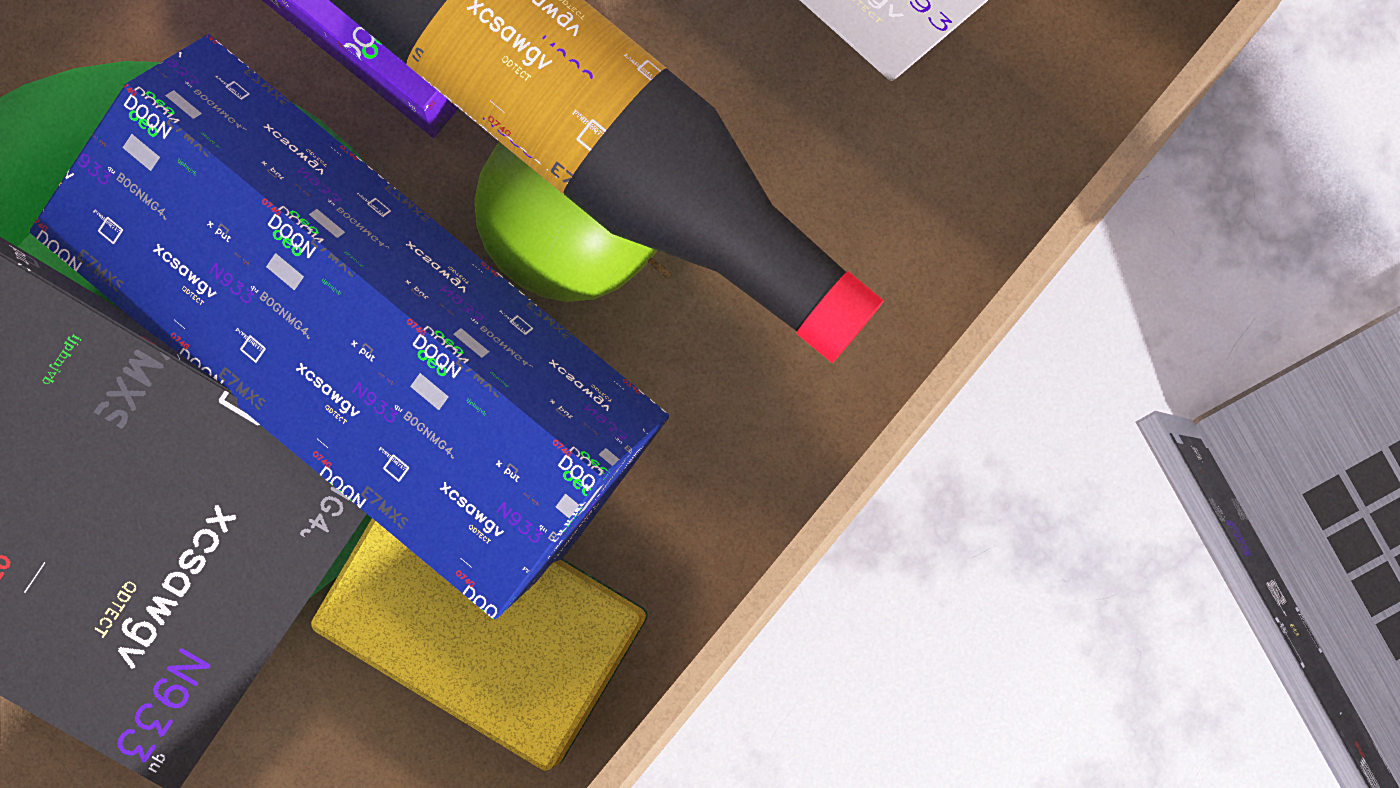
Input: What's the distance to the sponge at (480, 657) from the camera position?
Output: Estimated at 6.5 feet.
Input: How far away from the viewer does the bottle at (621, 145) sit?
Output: Close to 6.3 feet.
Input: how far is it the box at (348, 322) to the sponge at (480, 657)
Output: They're about 0.5 feet apart.
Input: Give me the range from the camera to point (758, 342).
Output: About 6.7 feet from the camera.
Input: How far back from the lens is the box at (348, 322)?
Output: Looks like 6.3 feet.
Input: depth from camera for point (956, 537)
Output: I'd say 6.7 feet.
